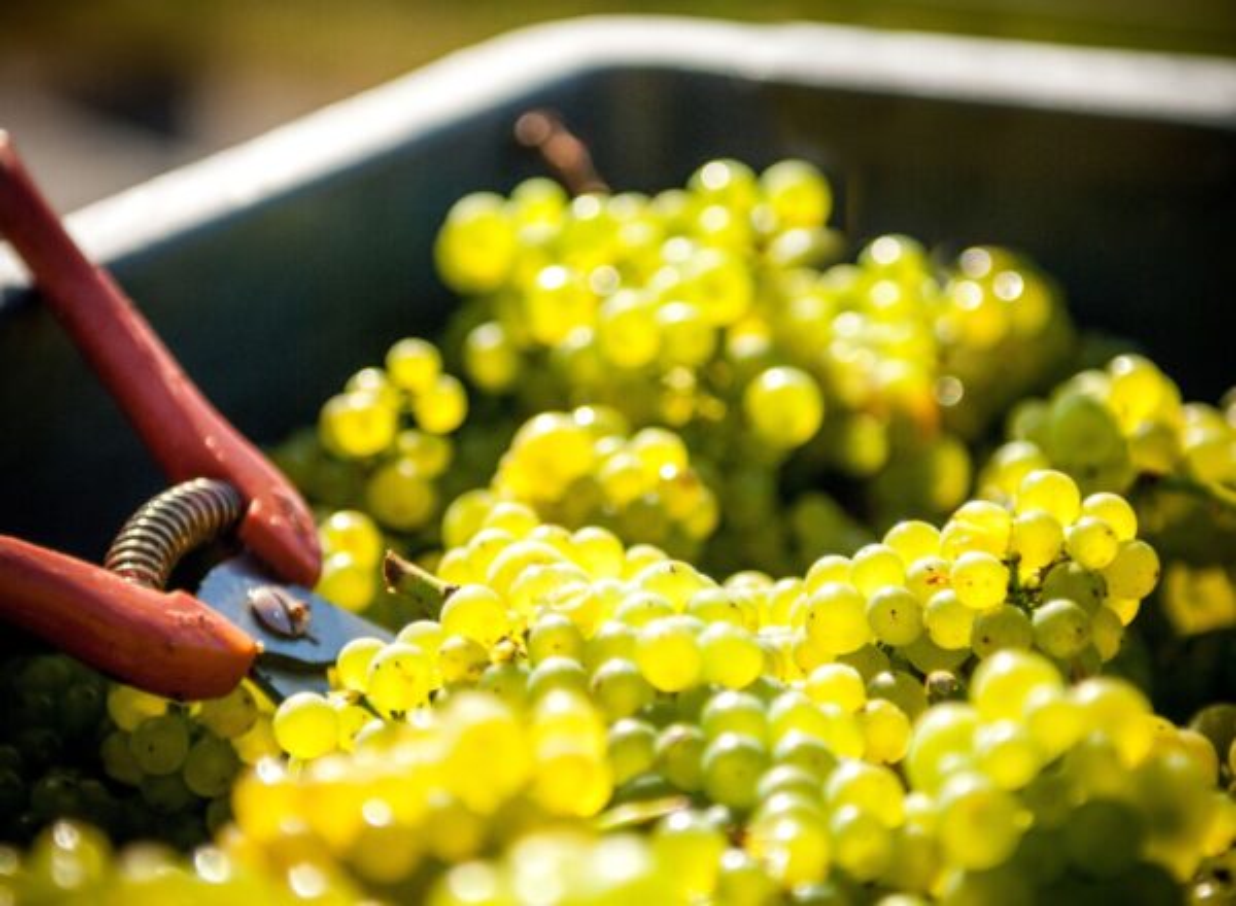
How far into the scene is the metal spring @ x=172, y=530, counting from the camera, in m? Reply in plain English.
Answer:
The distance from the camera to the metal spring @ x=172, y=530 is 0.502 m.
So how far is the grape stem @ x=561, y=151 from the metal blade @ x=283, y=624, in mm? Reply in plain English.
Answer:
Straight-line distance, the grape stem @ x=561, y=151 to the metal blade @ x=283, y=624: 212 mm.
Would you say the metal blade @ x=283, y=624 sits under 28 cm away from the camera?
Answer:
No
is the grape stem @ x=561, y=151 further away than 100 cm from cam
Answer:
No
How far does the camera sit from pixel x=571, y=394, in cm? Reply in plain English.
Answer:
Seen from the camera, pixel x=571, y=394 lies at a depth of 60.8 cm.
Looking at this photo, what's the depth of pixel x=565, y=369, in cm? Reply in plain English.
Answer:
Pixel x=565, y=369 sits 60.6 cm from the camera.
